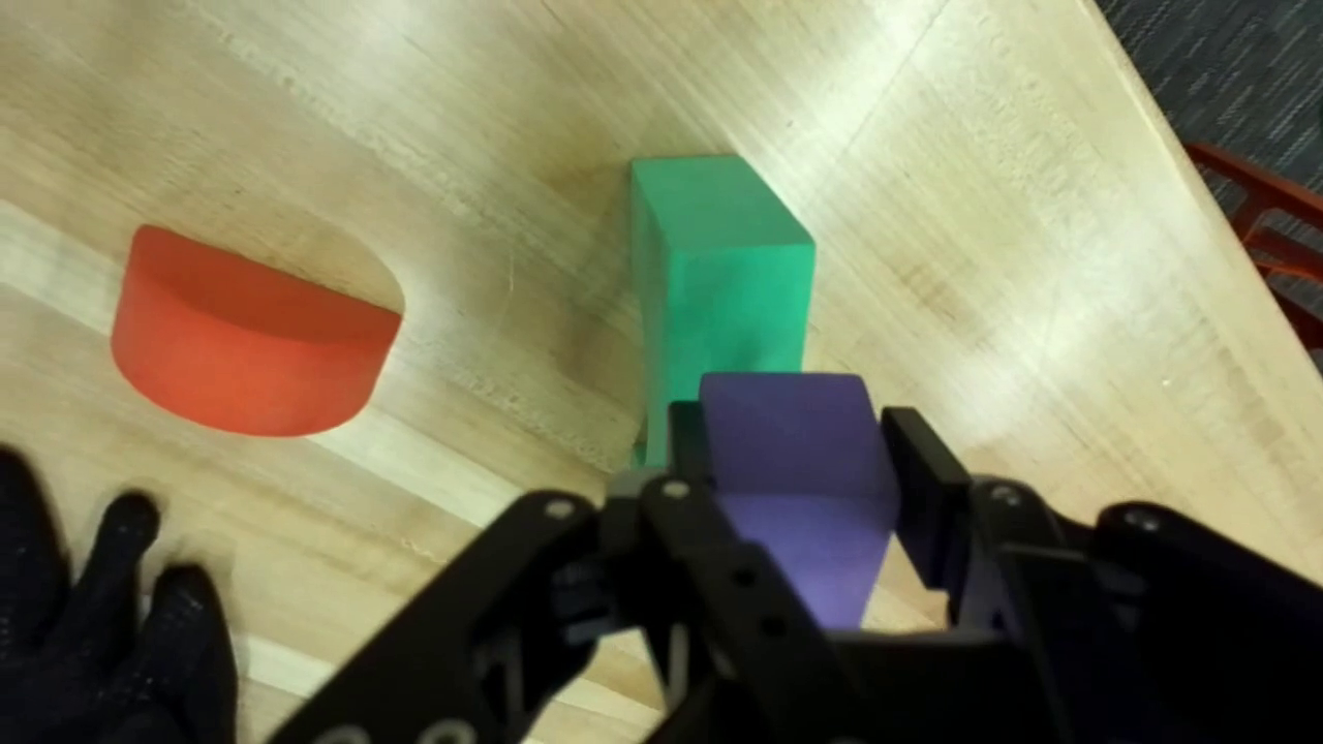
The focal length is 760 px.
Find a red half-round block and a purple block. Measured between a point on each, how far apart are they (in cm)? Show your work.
Red half-round block: pixel (250, 349), depth ~ 21.8 cm
Purple block: pixel (801, 466), depth ~ 15.1 cm
Gap in the image plane ~ 14.8 cm
Depth gap = 21.8 - 15.1 = 6.7 cm
Total distance = sqrt(gap in the image plane**2 + depth gap**2) = sqrt(14.8**2 + 6.7**2) = 16.2 cm
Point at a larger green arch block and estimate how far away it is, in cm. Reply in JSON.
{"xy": [718, 239], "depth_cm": 18.5}
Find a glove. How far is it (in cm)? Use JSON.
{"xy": [108, 680], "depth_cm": 29.0}
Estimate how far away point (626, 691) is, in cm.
39.0
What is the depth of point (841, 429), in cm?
16.0
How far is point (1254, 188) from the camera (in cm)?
131.7
